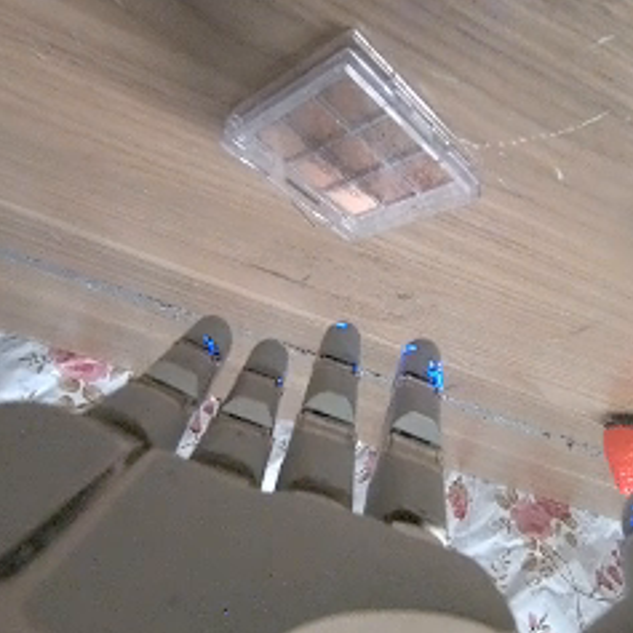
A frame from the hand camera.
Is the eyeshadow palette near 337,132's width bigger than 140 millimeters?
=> No.
